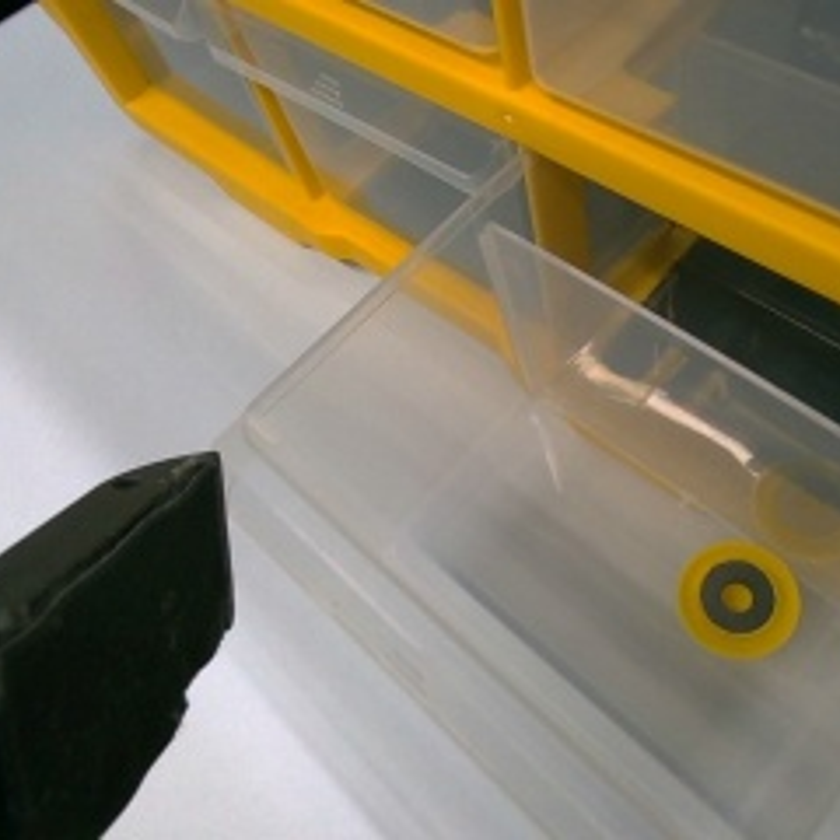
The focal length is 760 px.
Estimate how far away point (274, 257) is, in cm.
30.6
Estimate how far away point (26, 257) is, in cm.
32.8
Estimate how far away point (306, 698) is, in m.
0.22
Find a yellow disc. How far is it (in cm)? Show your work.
Location: (740, 586)
Endpoints: (680, 600), (799, 600)
Apparent size = 799 − 680 = 119 px
Actual size ≈ 2.8 cm
Depth = focal length × actual size ÷ apparent size = 760 × 2.8 ÷ 119 = 17.9 cm
